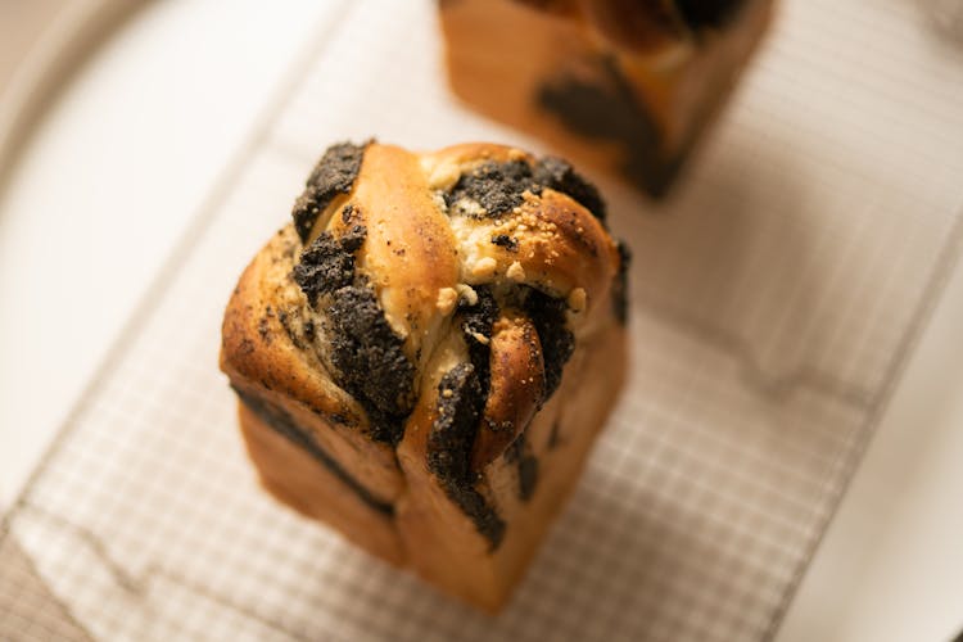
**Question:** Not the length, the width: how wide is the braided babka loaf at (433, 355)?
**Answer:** about 4.1 inches

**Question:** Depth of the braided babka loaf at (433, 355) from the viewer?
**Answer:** about 19.8 inches

